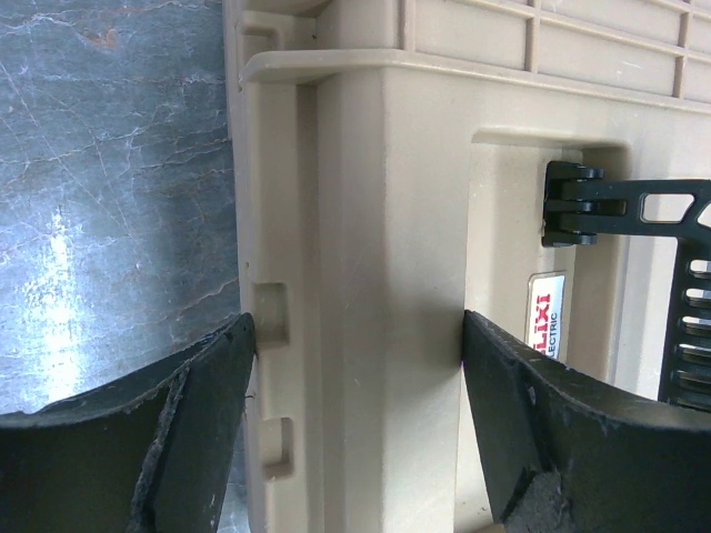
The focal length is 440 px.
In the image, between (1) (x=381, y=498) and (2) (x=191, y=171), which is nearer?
(1) (x=381, y=498)

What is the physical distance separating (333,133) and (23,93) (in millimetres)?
232

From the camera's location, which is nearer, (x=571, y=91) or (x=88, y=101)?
(x=571, y=91)

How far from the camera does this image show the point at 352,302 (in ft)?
0.422

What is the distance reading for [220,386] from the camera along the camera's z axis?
11.3cm

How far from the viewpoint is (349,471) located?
13.8 centimetres

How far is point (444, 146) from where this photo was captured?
127 mm

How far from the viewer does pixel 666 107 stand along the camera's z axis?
174 mm

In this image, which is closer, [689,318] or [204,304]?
[689,318]

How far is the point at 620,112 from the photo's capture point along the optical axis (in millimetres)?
163

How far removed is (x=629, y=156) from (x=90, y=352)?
325 mm

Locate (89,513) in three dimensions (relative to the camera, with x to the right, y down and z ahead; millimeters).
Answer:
(-40, 36, 63)

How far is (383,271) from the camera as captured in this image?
0.409 ft

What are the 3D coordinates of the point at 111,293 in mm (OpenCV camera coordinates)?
(-166, 17, 286)

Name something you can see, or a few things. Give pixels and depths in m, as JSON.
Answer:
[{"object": "red-white label", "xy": [547, 317], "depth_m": 0.190}, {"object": "handle", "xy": [667, 212], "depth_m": 0.175}]

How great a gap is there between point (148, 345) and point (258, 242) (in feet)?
0.694

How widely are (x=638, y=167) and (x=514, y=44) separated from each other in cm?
8.2

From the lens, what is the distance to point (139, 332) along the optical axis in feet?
0.978
